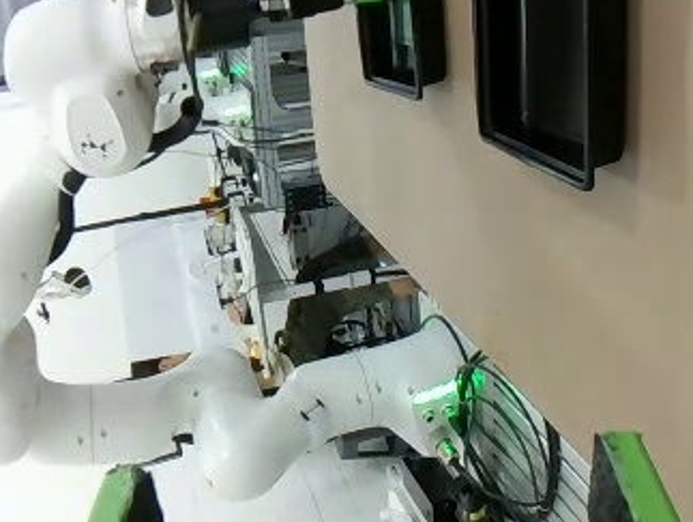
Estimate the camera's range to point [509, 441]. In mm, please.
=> approx. 990mm
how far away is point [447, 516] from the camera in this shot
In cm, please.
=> approx. 118.4cm
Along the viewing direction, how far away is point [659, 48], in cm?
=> approx. 35.1cm
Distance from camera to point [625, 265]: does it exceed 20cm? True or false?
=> true
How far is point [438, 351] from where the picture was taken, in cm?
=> approx. 110.4cm
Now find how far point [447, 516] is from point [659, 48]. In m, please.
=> approx. 0.977m
